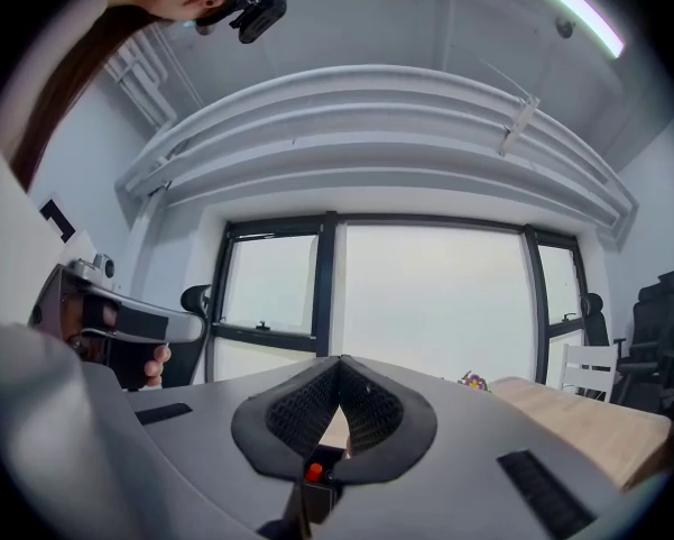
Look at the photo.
What's the depth to the point at (449, 254)? Use inches. Roughly is fine. Leave out the unit.
Answer: 42
What's the front-to-back distance from the point at (319, 146) to the point at (408, 270), relative to the camera? Use inches. Roughly is fine. Leave out the unit.
Answer: 8
From the point at (319, 146), how far is the point at (252, 237)? Use inches. Roughly is fine. Leave out the unit.
Answer: 33
Is the point at (424, 186) less than 82 in away from where the picture was taken? (yes/no)
Answer: yes
